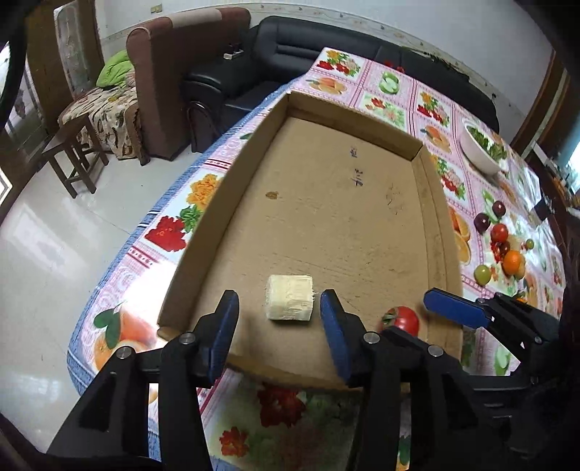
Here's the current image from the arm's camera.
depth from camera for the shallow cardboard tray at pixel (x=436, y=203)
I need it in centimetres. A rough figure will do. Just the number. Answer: 20
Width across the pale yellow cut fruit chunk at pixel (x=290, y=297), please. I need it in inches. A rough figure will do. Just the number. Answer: 1
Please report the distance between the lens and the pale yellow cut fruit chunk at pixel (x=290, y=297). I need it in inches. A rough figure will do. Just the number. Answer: 5
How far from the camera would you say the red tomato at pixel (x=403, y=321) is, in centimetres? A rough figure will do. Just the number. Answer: 12
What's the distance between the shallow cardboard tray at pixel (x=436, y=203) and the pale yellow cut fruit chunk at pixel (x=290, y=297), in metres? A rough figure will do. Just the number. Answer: 0.20
